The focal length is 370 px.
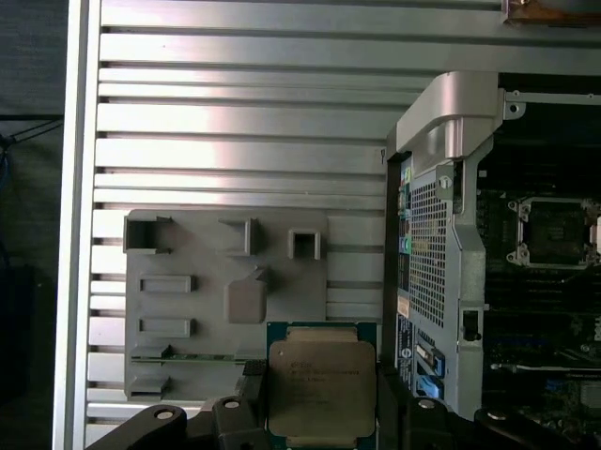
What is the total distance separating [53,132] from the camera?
127.8cm

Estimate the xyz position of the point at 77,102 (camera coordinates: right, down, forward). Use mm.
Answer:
(-250, -143, 417)

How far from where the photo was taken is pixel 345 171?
415 millimetres

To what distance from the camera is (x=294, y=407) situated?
0.15 metres

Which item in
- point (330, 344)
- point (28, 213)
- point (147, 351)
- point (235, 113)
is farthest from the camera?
point (28, 213)

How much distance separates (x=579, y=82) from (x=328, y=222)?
0.25 m

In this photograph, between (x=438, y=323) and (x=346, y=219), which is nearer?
(x=438, y=323)

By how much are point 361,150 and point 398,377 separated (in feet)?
1.03

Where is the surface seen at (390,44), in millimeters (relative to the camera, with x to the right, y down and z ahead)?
(103, -208, 418)

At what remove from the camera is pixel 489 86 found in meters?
0.24

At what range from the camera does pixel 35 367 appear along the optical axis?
1.24 metres

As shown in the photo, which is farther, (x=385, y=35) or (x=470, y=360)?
(x=385, y=35)

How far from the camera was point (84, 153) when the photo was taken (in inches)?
16.32

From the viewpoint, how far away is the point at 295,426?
0.482 feet

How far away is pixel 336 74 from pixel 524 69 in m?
0.21

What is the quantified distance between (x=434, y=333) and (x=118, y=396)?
1.131 ft

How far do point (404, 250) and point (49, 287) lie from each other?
130.6cm

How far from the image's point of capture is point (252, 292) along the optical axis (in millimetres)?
266

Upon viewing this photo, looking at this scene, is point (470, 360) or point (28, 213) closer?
point (470, 360)

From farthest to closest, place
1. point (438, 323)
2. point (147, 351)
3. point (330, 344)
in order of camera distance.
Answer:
point (147, 351), point (438, 323), point (330, 344)

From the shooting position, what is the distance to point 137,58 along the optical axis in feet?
1.37

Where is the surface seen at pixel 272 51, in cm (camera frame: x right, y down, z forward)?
(-2.9, -20.1, 41.8)

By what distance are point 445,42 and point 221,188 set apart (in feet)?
0.99
